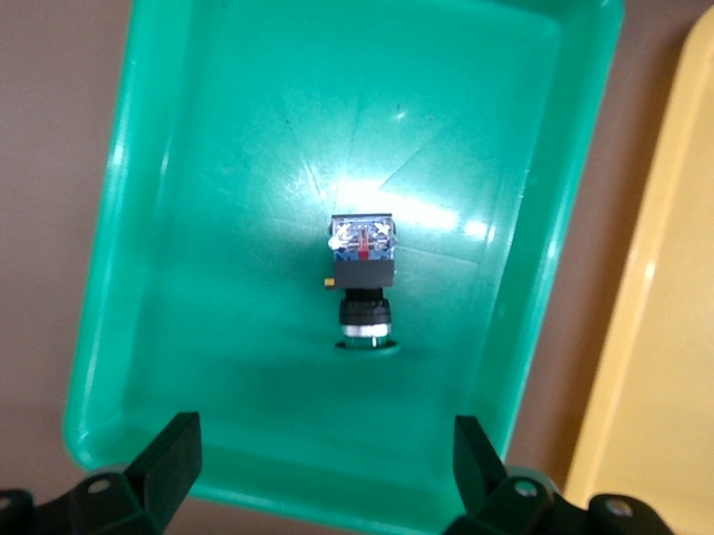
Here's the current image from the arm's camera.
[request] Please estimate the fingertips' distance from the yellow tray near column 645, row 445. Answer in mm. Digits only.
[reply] 225
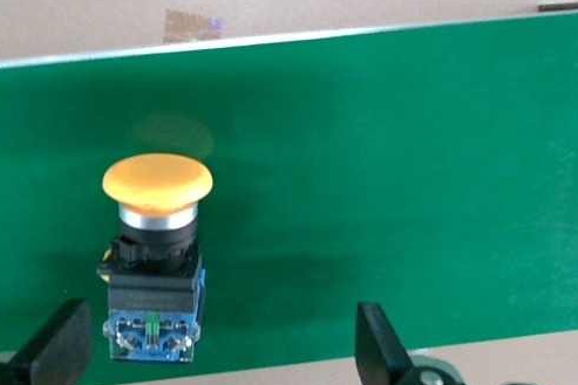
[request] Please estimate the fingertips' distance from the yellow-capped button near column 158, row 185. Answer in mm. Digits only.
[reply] 53
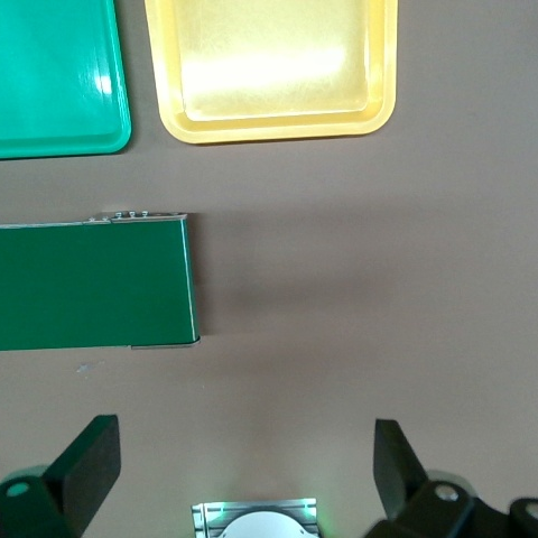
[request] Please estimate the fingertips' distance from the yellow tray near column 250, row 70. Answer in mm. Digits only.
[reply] 441
